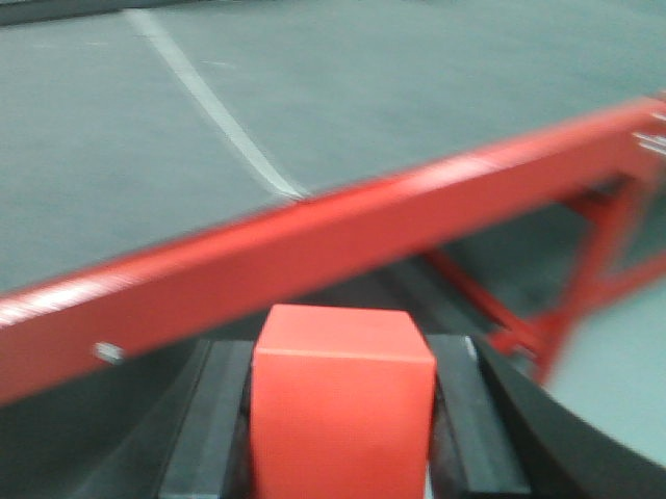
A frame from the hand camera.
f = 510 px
[request] Check whether the spot at (292, 469) lies at a greater depth than the spot at (590, 440).
[reply] yes
[request] Check whether the spot at (555, 471) lies at a greater depth than the block seen at (342, 395).
[reply] no
[request] Check whether the spot at (527, 477) lies at a greater depth than the spot at (401, 442).
[reply] no
